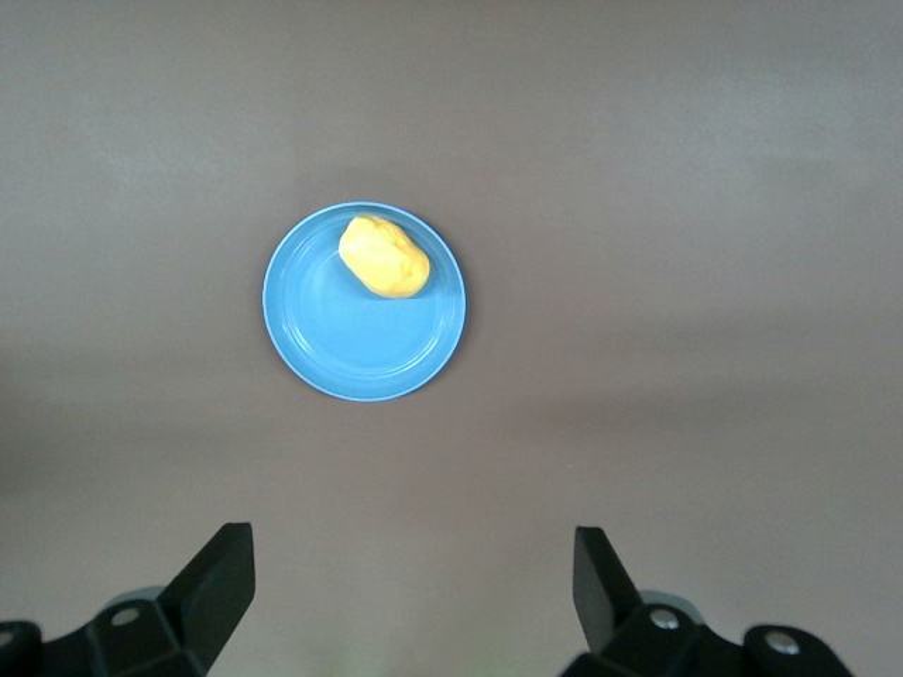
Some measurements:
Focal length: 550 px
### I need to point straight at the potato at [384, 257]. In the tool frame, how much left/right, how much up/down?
left by 5.0 cm, then up by 9.6 cm

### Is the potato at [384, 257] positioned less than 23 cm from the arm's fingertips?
no

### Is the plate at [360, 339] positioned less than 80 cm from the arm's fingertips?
yes

